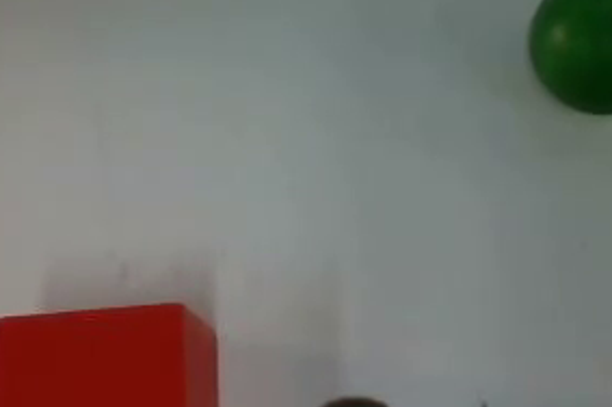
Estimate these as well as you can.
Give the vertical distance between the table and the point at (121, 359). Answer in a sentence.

Relative to the table, the height of the point at (121, 359) is 0.051m.

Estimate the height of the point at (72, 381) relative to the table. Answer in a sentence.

Measured up from the table, the point at (72, 381) is at 0.051m.

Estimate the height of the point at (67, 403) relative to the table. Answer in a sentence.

The point at (67, 403) is 0.051m above the table.

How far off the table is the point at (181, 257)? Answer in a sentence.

Measured up from the table, the point at (181, 257) is at 0.000m.

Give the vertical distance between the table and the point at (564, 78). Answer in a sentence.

Measured up from the table, the point at (564, 78) is at 0.024m.

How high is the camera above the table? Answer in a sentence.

The lens's height over the table is 0.382m.

